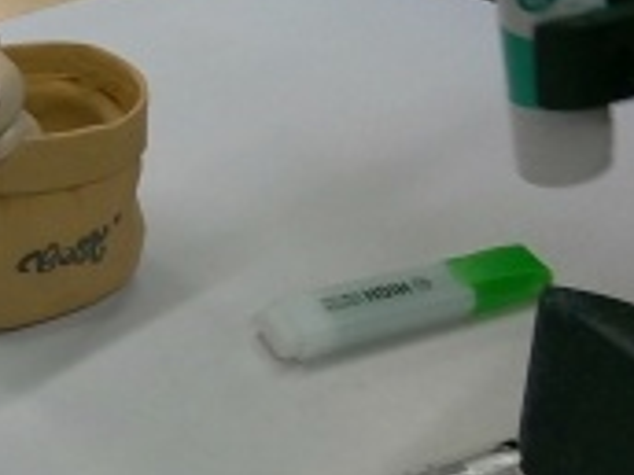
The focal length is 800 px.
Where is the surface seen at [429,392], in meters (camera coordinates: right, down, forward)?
(0.037, 0.054, 0.286)

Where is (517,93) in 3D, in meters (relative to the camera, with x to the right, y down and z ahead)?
(0.051, -0.038, 0.227)

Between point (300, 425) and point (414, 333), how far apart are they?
0.067 m

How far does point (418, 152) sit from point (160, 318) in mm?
181

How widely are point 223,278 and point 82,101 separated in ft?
0.283

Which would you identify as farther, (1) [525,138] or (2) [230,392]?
(2) [230,392]

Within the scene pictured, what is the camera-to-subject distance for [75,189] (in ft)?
0.805

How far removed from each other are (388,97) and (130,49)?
0.148 meters

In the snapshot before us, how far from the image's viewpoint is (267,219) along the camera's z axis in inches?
13.74

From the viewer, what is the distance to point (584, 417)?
0.093 metres

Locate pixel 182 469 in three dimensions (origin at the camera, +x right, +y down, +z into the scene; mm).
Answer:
(-41, 71, 239)

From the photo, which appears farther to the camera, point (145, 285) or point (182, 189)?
point (182, 189)

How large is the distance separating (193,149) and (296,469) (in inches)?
7.26

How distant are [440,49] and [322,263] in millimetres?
240

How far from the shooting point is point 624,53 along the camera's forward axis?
0.684ft

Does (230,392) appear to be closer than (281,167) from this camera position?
Yes

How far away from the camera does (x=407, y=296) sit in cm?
30.4

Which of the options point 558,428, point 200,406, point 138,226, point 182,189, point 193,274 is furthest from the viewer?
point 182,189

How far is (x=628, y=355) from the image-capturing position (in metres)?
0.088

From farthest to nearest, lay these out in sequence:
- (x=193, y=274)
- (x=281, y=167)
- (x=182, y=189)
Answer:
(x=281, y=167) → (x=182, y=189) → (x=193, y=274)

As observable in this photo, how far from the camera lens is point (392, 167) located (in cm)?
40.2

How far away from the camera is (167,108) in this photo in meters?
0.410

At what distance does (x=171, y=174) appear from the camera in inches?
14.28
